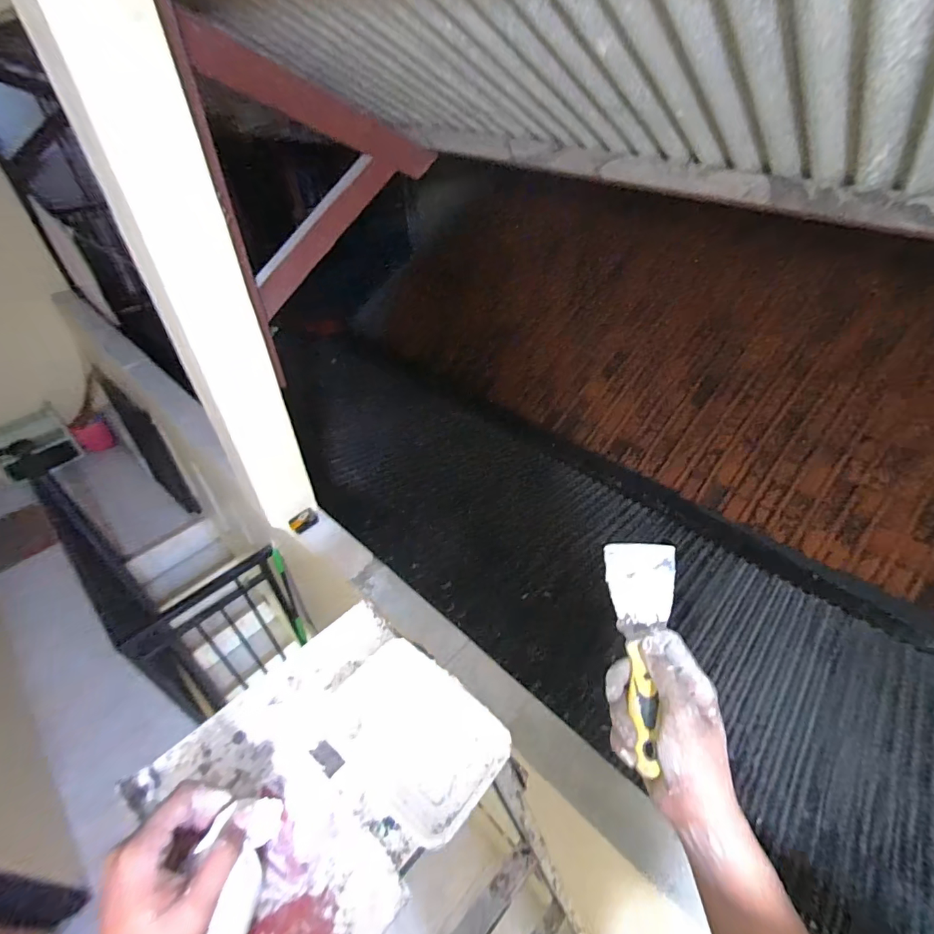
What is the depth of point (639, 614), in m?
0.421
